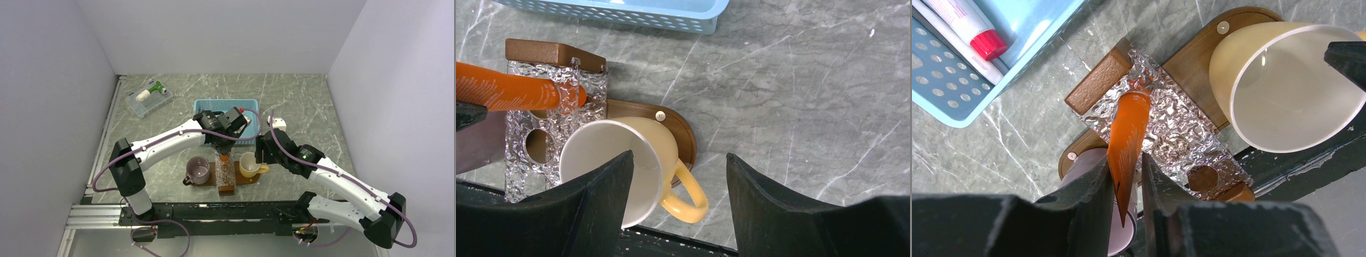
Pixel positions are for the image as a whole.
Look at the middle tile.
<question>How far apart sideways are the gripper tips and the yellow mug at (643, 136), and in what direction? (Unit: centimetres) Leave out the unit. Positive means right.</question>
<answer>-2.4</answer>
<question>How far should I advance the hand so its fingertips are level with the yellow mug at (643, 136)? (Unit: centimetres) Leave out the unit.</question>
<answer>1.6</answer>
